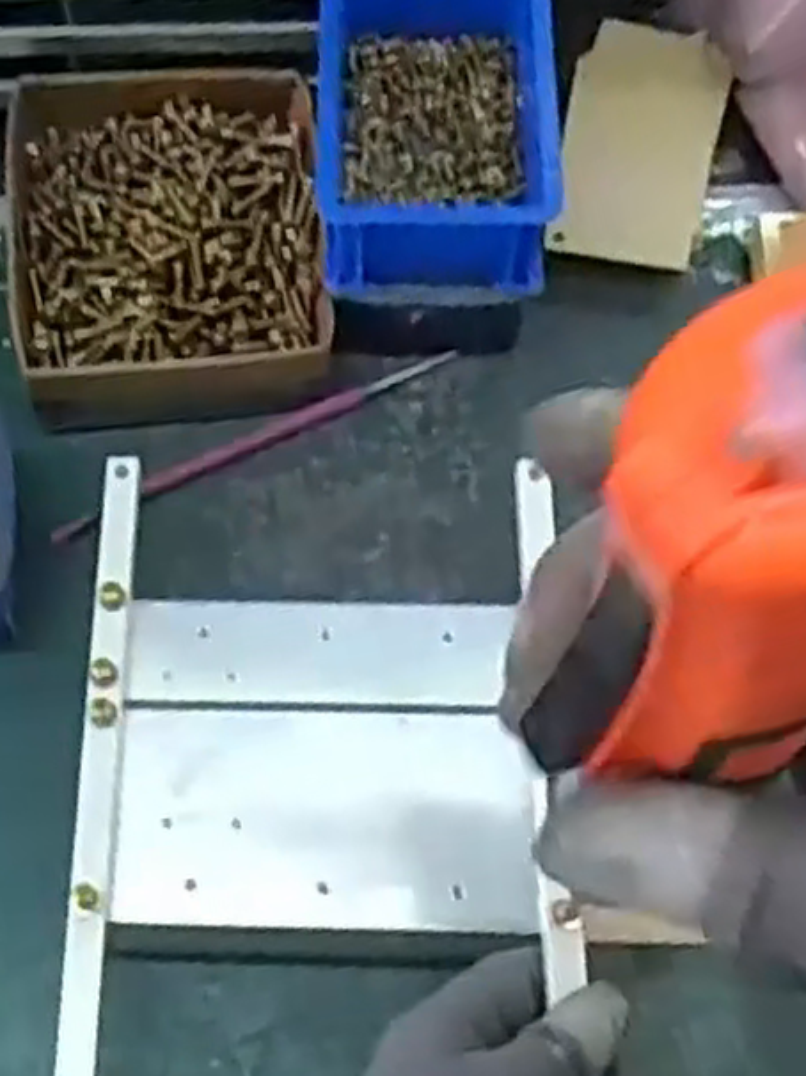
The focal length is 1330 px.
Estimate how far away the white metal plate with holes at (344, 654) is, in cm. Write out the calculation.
Edges: (128, 651), (503, 656)
Real span across the view ≈ 13.9 cm
Span in pixels = sqrt((503 - 128)^2 + (656 - 651)^2) = 375 px
Distance from the camera = focal length * real span / span in pixels = 1330 * 13.9 / 375 = 49.3 cm
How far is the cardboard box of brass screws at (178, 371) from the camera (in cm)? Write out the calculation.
Edges: (169, 70), (169, 420)
Real span across the view ≈ 16.5 cm
Span in pixels = 420 - 70 = 350 px
Distance from the camera = focal length * real span / span in pixels = 1330 * 16.5 / 350 = 62.7 cm
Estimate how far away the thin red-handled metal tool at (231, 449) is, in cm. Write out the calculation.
Edges: (49, 536), (449, 351)
Real span across the view ≈ 19.7 cm
Span in pixels = sqrt((449 - 49)^2 + (536 - 351)^2) = 441 px
Distance from the camera = focal length * real span / span in pixels = 1330 * 19.7 / 441 = 59.4 cm
